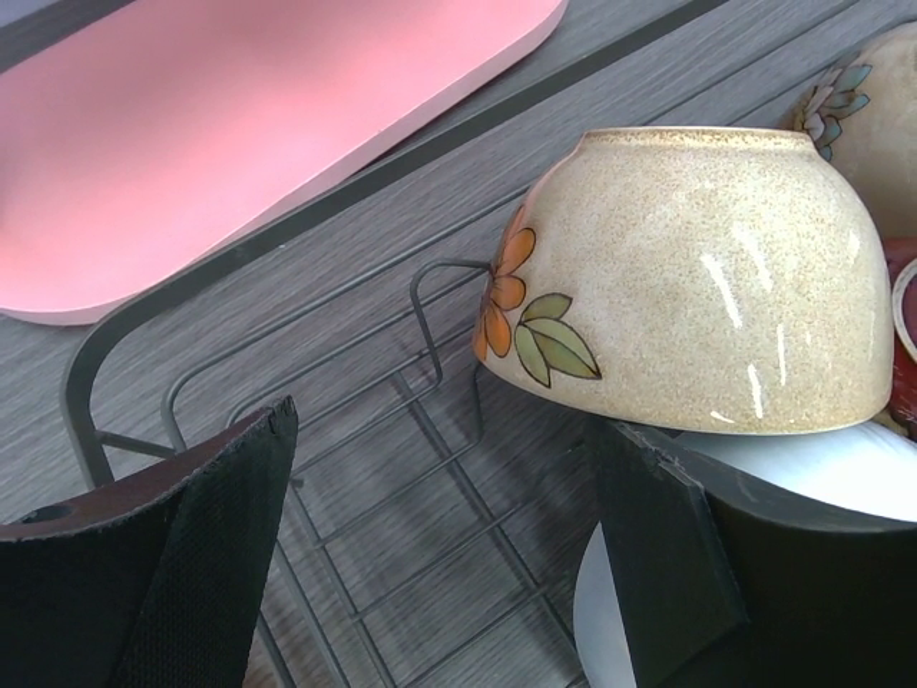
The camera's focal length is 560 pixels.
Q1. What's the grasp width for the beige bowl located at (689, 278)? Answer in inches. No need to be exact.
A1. About 4 in.

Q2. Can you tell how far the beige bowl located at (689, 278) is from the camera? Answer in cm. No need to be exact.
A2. About 13 cm.

